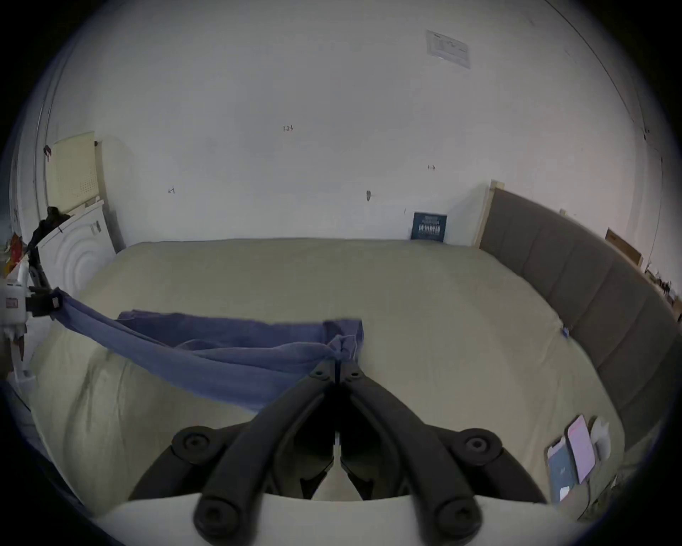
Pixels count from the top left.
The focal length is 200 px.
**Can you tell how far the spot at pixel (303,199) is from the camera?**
roughly 808 mm

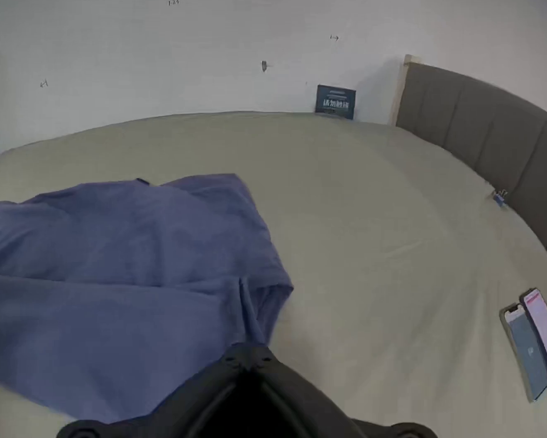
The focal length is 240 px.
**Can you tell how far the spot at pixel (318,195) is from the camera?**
roughly 370 mm

